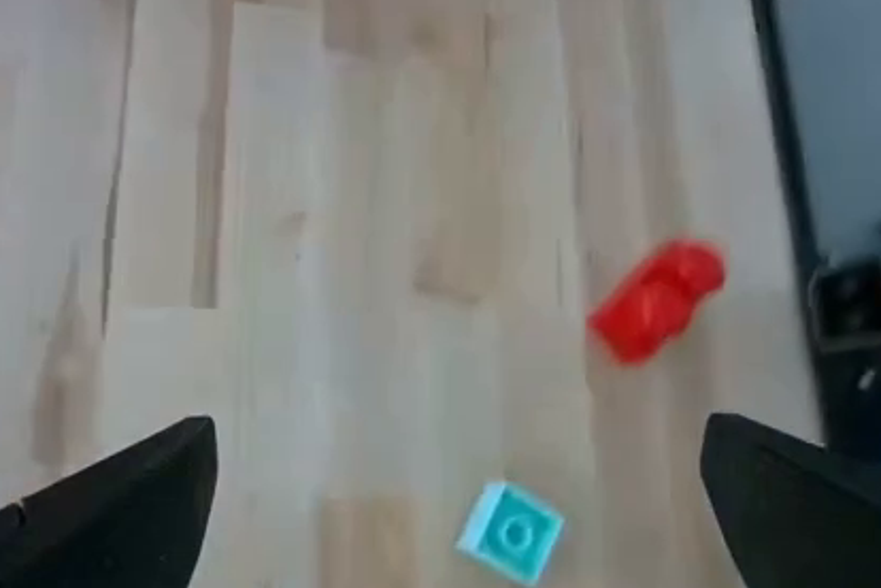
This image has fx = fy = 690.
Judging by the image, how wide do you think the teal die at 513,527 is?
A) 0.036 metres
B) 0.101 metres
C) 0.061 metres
A) 0.036 metres
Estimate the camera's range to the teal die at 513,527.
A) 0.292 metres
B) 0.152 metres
A) 0.292 metres
